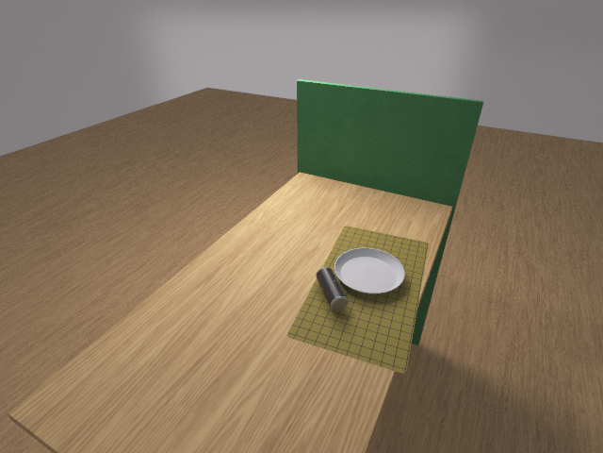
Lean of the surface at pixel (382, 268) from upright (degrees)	90 deg
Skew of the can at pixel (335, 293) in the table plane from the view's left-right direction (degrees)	74 deg
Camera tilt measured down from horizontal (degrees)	34 deg
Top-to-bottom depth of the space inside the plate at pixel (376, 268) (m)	0.021m
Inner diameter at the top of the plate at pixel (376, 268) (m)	0.206m
